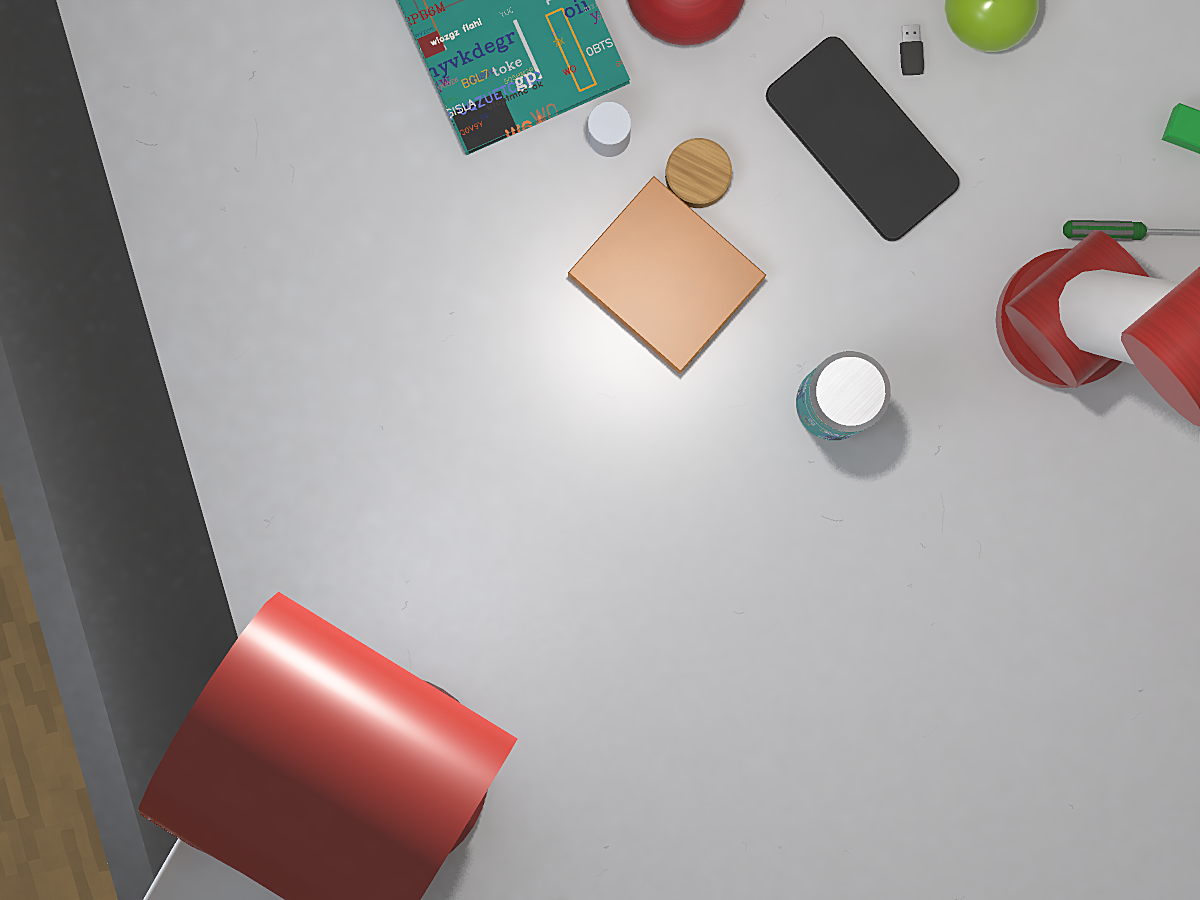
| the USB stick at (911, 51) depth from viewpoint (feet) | 6.3 |
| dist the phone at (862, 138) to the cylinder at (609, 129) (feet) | 0.6 |
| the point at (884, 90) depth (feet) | 6.3 |
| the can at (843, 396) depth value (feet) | 5.9 |
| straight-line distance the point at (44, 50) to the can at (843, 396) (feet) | 1.9 |
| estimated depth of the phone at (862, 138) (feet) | 6.3 |
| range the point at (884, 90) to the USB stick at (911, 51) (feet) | 0.1 |
